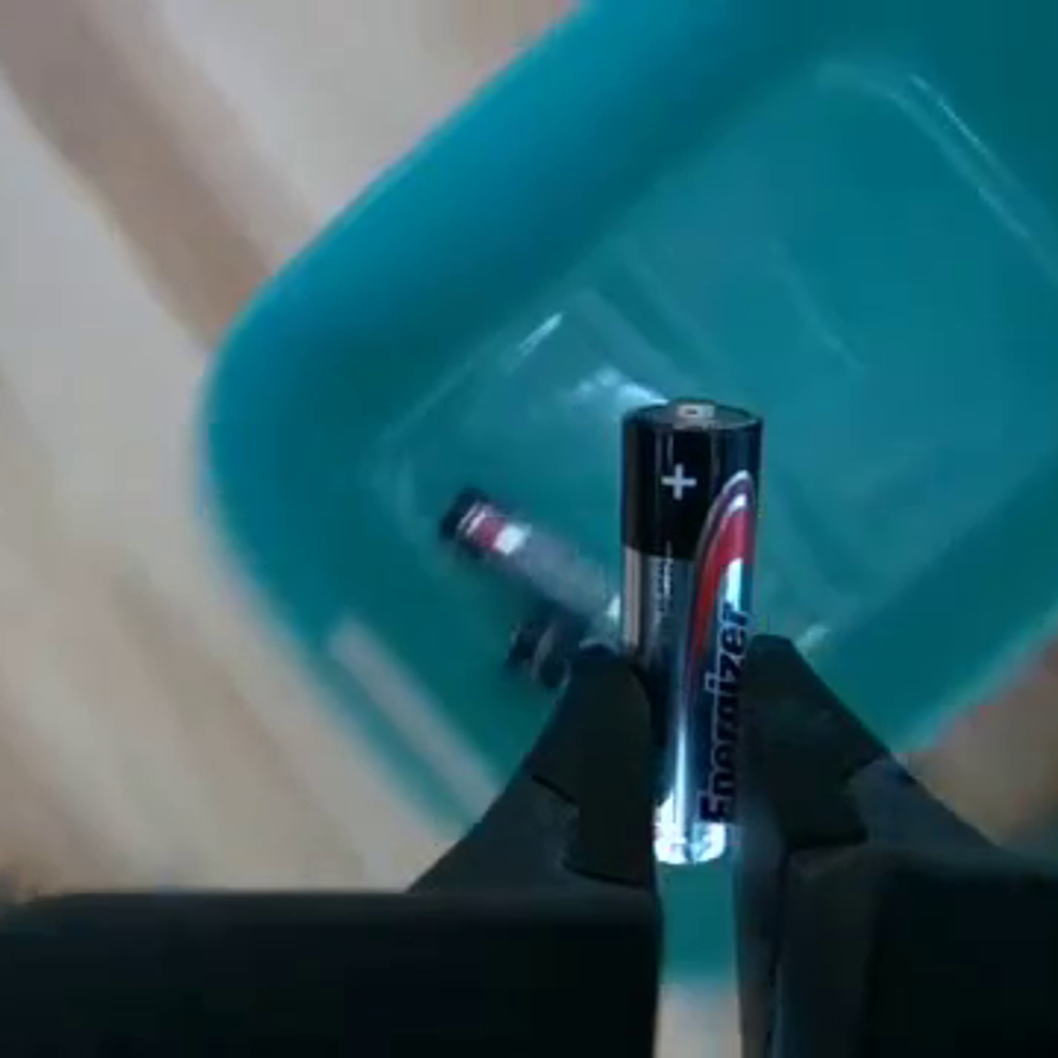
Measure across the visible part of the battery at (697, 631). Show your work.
Actual size ≈ 1.3 cm
Endpoints: (621, 630), (747, 632)
Size in the image = sqrt((747 - 621)^2 + (632 - 630)^2) = 126 px
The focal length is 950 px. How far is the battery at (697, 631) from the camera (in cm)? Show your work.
Distance from the camera = focal length * actual size / size in the image = 950 * 1.3 / 126 = 9.8 cm
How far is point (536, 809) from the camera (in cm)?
6.9
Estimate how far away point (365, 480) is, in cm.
22.6
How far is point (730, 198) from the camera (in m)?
0.236
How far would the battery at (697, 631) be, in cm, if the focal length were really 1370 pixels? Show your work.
Distance from the camera = focal length * actual size / size in the image = 1370 * 1.3 / 126 = 14.1 cm
